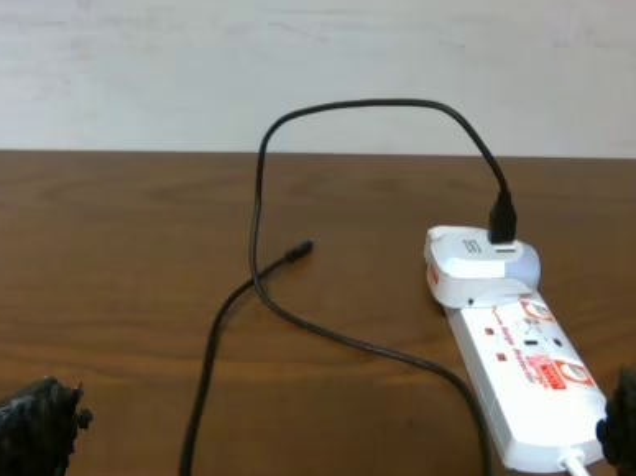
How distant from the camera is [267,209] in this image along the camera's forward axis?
1.639ft

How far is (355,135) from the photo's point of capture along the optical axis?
1.973ft

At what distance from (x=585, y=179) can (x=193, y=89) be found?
43.2 cm

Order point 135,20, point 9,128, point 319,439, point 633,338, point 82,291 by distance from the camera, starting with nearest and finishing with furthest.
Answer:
point 319,439, point 633,338, point 82,291, point 135,20, point 9,128

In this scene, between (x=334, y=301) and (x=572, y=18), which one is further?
(x=572, y=18)

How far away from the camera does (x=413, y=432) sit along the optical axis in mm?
292

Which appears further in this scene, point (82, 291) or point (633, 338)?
point (82, 291)

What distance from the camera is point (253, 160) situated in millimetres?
593

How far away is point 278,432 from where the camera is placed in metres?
0.292

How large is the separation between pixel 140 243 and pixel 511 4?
430mm

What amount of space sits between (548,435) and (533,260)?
4.48 inches

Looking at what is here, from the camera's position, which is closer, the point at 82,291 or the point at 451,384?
the point at 451,384

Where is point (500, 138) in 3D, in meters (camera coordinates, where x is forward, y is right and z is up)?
(0.607, 0.210, 0.114)

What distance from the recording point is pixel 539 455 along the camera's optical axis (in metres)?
0.264

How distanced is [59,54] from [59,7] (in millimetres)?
47

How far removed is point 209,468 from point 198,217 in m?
0.259

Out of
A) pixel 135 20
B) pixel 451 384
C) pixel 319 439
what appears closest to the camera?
pixel 319 439

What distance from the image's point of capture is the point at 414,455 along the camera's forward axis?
0.280 meters

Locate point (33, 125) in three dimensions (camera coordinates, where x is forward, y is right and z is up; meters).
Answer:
(0.589, -0.312, 0.124)

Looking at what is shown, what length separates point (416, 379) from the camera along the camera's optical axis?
324 millimetres

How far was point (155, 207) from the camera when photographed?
1.644 feet

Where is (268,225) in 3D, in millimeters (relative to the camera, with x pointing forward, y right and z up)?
(474, -43, 11)

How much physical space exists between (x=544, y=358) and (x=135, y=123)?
48.0 centimetres
